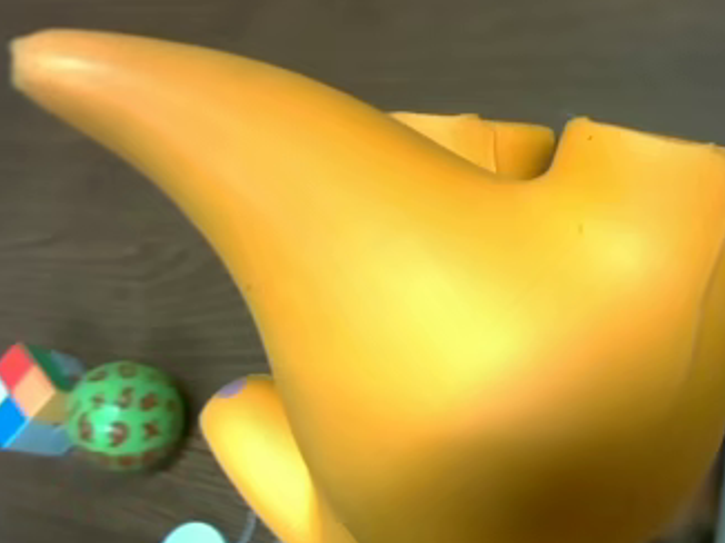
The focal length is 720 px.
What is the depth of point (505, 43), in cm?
47.4
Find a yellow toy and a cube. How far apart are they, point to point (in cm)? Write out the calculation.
Yellow toy: pixel (494, 277), depth ≈ 7.4 cm
Cube: pixel (16, 399), depth ≈ 45.0 cm
Offset across the image ≈ 29.1 cm
Depth offset = 45.0 - 7.4 = 37.6 cm
Distance = √(offset across the image² + depth offset²) = √(29.1² + 37.6²) = 47.5 cm
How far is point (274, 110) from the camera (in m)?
0.07
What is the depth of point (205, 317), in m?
0.49
